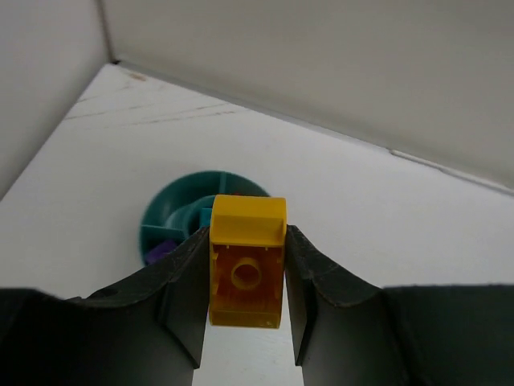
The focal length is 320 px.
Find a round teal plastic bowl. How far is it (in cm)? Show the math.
Location: (172, 215)
Opposite edges: (139, 231), (242, 177)
Size in pixels = sqrt((242 - 139)^2 + (231 - 177)^2) = 116 px
Actual size: about 12.2 cm
Depth = focal length * actual size / size in pixels = 320 * 12.2 / 116 = 33.7 cm
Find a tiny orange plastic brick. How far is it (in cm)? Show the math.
Location: (249, 225)
Opposite edges: (243, 325), (249, 197)
Size in pixels = sqrt((249 - 243)^2 + (325 - 197)^2) = 128 px
Actual size: about 5.6 cm
Depth = focal length * actual size / size in pixels = 320 * 5.6 / 128 = 14.0 cm
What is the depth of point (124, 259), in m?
0.37
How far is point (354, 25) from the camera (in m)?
0.40
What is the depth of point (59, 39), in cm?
41.3
